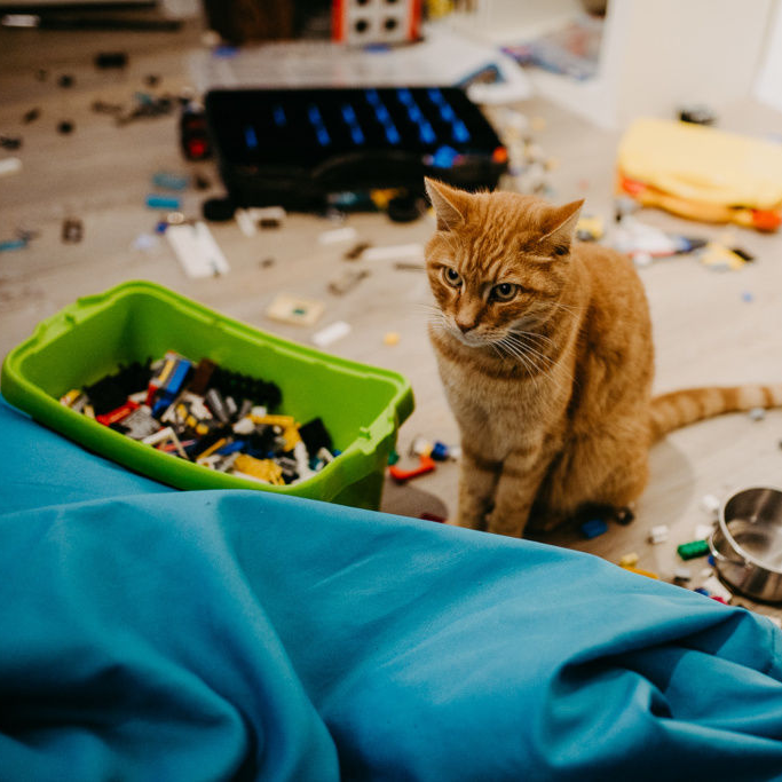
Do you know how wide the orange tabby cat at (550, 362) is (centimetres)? 17.8 centimetres
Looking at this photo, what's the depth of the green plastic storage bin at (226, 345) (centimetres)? 84.8 centimetres
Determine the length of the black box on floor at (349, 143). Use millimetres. 396 millimetres
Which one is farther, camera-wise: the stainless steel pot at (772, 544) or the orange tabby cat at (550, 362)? the stainless steel pot
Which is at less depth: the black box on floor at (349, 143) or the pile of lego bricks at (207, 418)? the pile of lego bricks
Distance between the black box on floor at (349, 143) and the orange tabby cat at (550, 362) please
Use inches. 26.5 inches
